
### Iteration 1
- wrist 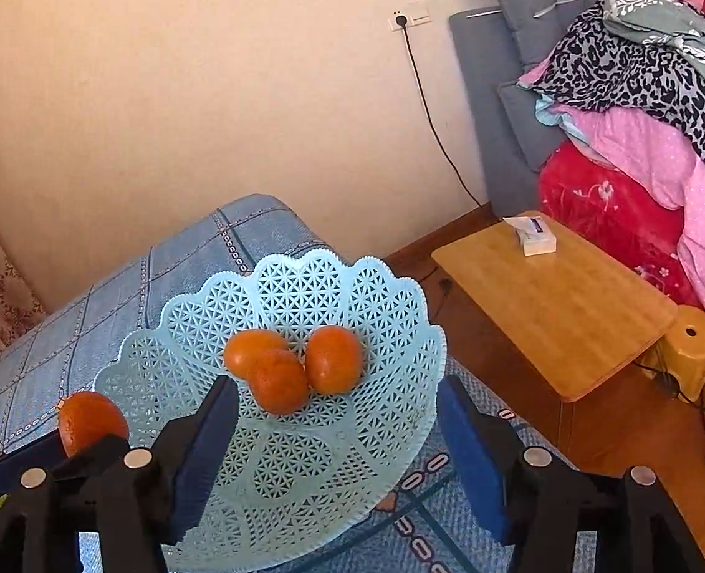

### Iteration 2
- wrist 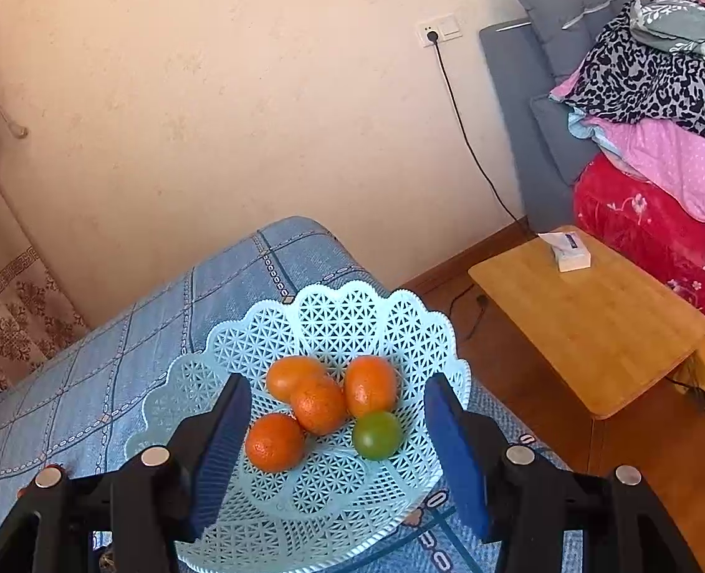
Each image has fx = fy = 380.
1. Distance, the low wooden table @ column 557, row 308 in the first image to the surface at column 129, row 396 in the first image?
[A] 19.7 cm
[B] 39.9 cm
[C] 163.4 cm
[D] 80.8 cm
D
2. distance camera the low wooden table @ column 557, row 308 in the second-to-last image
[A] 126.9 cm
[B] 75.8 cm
B
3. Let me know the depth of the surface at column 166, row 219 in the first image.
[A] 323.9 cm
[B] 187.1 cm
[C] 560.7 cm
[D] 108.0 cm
D
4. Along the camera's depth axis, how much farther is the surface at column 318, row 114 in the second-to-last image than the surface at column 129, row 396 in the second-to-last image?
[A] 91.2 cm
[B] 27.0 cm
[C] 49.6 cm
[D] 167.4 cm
A
